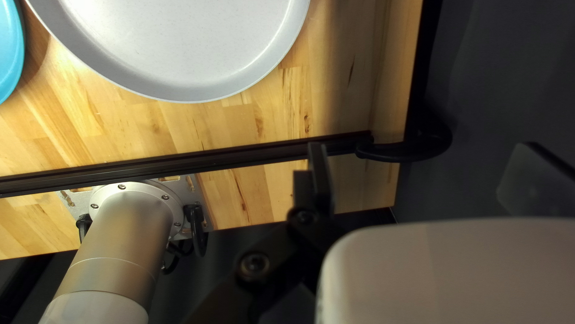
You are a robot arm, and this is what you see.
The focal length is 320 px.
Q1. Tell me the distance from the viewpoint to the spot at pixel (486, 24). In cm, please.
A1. 35 cm.

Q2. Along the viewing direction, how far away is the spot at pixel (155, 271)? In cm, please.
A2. 37 cm.

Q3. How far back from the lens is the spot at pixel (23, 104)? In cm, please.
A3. 35 cm.

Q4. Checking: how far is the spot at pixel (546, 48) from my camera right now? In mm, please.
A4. 291 mm.

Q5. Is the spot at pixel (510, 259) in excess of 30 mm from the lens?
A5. Yes.

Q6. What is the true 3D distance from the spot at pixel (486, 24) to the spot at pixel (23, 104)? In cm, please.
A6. 52 cm.

